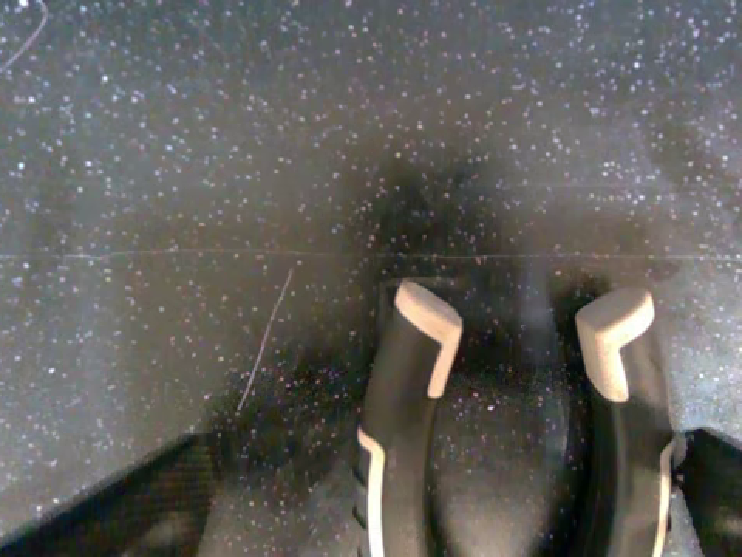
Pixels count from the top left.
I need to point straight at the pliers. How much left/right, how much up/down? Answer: left: 0.5 centimeters, up: 1.9 centimeters
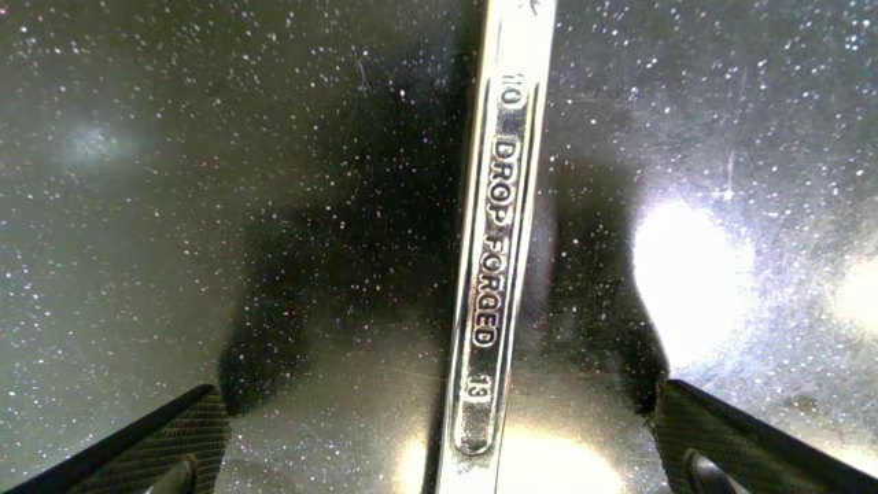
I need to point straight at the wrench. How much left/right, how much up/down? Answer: right: 1.2 centimeters, up: 4.0 centimeters
